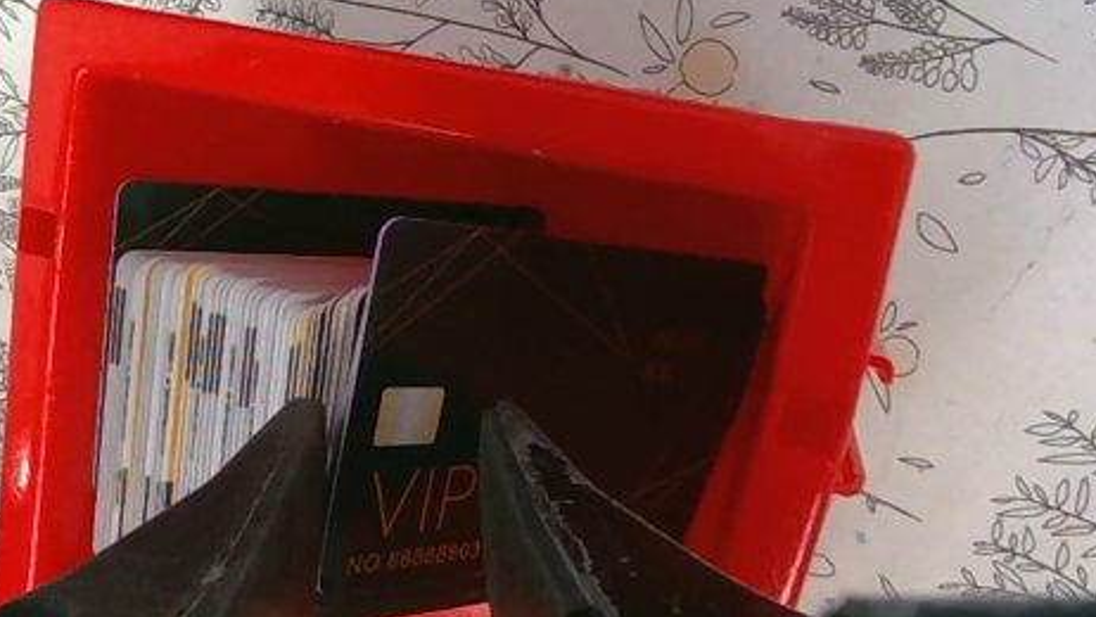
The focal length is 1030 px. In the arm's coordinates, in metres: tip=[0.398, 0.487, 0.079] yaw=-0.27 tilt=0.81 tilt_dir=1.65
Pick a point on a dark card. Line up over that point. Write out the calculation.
Dark card: pixel (603, 333)
Going straight down, the gripper lands at: (402, 417)
Offset right in the picture ≈ 0.025 m
Offset up in the picture ≈ 0.011 m
Picture right, in the arm's axes = (cos(yaw), sin(yaw)) = (cos(-0.27), sin(-0.27)) = (0.964, -0.267)
Picture up, in the arm's axes = (-sin(yaw), cos(yaw)) = (0.267, 0.964)
Move = offset right × picture right + offset up × picture up = 0.025 × (0.964, -0.267) + 0.011 × (0.267, 0.964) = (0.027, 0.004) m
Goal = tip + move = (0.398, 0.487) + (0.027, 0.004) = (0.425, 0.491) m
Length of the move = √(0.027² + 0.004²) = 0.027 m
Lined up before moving (within 0.02 m)? 0.027 ≥ 0.02, so no
